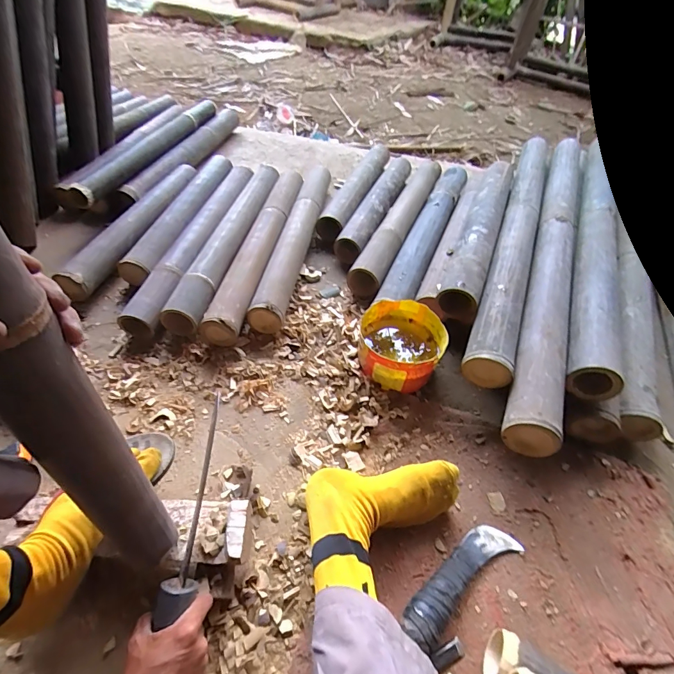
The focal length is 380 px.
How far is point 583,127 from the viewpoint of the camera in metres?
1.686

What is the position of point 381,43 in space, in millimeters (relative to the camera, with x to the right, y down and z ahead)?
(211, -1392, 1791)

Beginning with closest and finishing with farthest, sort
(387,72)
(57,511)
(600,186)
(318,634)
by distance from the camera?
(318,634)
(57,511)
(600,186)
(387,72)

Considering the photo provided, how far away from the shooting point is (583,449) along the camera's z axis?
614mm

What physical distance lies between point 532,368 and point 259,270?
1.734 feet

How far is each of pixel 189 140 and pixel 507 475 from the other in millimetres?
1186

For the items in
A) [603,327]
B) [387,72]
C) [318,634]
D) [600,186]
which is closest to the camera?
[318,634]

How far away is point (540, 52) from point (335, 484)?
246.5 cm

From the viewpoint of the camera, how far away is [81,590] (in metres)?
0.467

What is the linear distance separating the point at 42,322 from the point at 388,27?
222.6cm

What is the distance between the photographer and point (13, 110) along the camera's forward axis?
2.596 feet

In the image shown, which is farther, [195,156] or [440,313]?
[195,156]

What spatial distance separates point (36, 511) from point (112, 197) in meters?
0.771

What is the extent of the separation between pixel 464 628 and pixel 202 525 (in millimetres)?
345

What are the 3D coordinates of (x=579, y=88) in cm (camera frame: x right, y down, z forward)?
(118.4, -121.5, 184.4)

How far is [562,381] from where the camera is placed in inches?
21.85

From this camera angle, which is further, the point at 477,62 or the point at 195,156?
the point at 477,62

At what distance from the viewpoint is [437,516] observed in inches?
21.16

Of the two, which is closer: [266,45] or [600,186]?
[600,186]

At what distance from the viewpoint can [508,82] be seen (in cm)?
187.3

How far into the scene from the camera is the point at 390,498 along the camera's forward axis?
487 millimetres

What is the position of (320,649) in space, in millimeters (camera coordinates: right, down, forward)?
(-16, 295, 356)

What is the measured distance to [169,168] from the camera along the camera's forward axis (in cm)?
98.2
